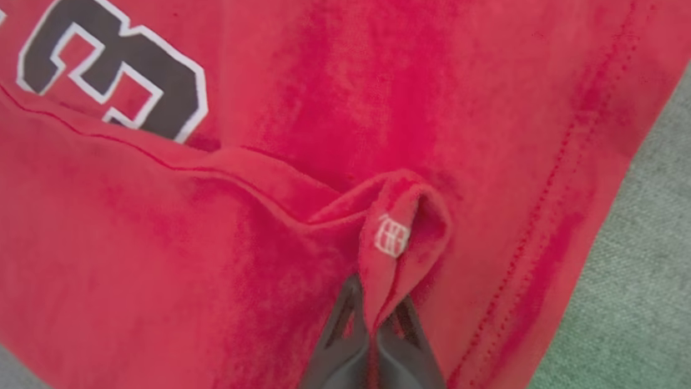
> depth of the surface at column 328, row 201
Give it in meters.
About 0.108 m.
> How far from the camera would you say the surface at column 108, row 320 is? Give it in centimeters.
About 12.0 cm.
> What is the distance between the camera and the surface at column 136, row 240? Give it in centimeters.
About 12.1 cm.
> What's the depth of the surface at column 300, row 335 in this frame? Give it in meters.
About 0.106 m.
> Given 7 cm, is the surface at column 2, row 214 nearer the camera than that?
No.
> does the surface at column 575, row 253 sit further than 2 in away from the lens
Yes.
